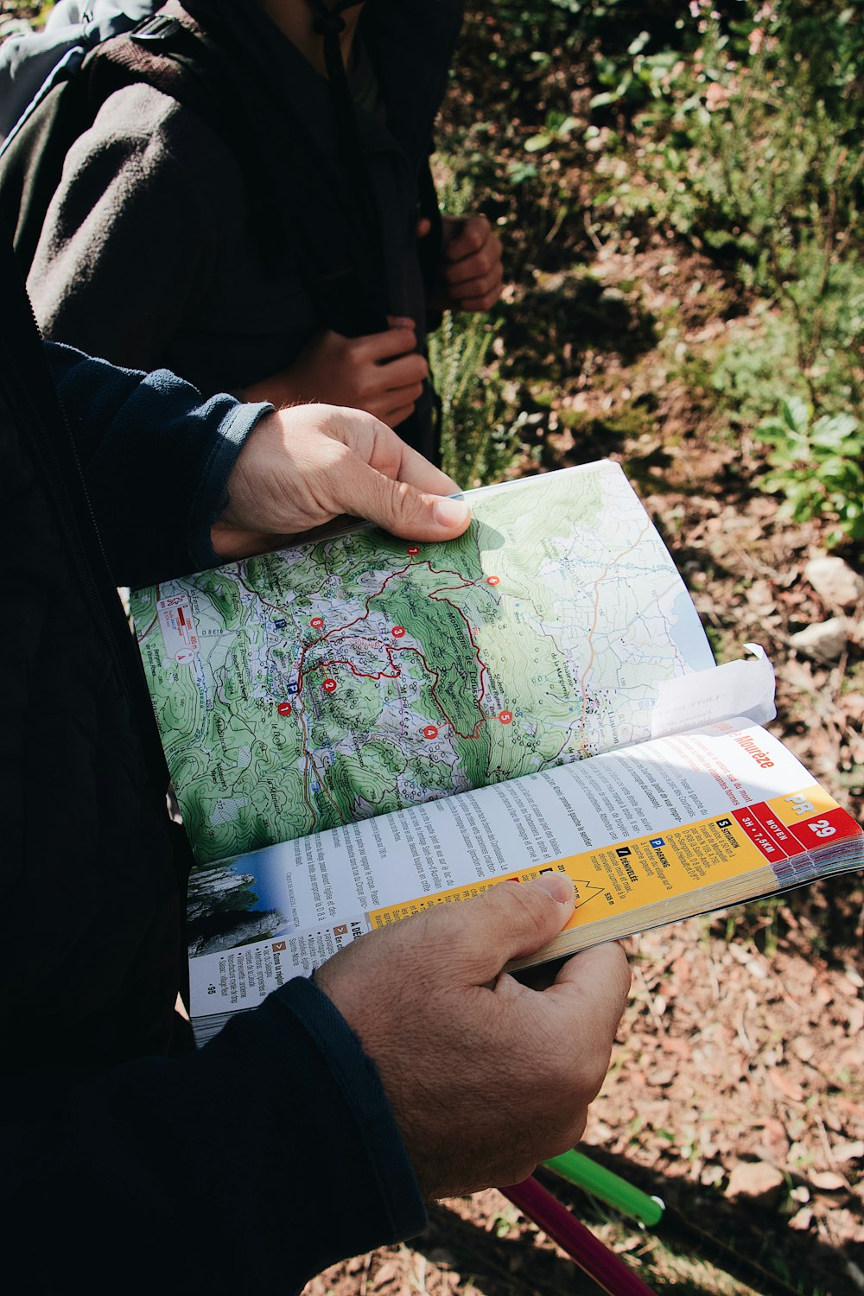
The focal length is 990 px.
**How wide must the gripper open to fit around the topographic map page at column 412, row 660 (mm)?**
100

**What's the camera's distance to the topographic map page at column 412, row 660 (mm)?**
360

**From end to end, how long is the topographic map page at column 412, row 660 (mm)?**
195

